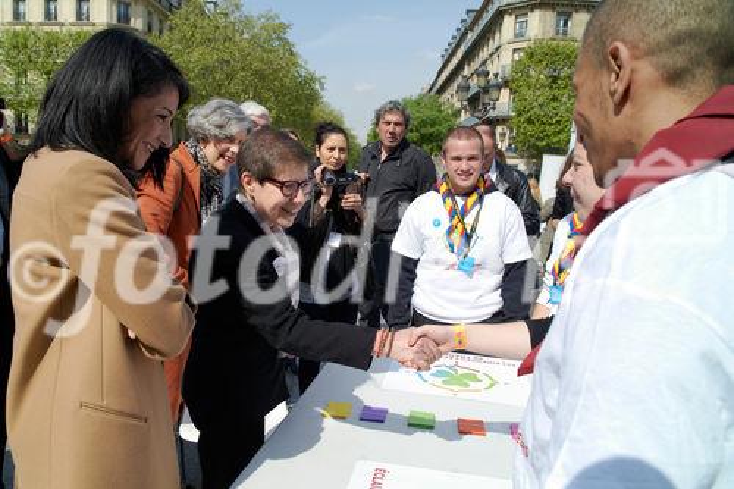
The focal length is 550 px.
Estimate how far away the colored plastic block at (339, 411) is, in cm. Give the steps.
Endpoints: (323, 409), (352, 409)
Actual size: about 9.9 cm
Size in the image = 352 - 323 = 29 px
Depth = focal length * actual size / size in the image = 550 * 9.9 / 29 = 187.8 cm
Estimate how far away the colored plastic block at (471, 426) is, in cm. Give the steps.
Endpoints: (456, 426), (485, 427)
Actual size: about 9.4 cm
Size in the image = sqrt((485 - 456)^2 + (427 - 426)^2) = 29 px
Depth = focal length * actual size / size in the image = 550 * 9.4 / 29 = 178.3 cm
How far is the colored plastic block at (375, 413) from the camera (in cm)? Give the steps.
Endpoints: (359, 412), (386, 416)
Actual size: about 9.3 cm
Size in the image = sqrt((386 - 359)^2 + (416 - 412)^2) = 27 px
Depth = focal length * actual size / size in the image = 550 * 9.3 / 27 = 189.4 cm
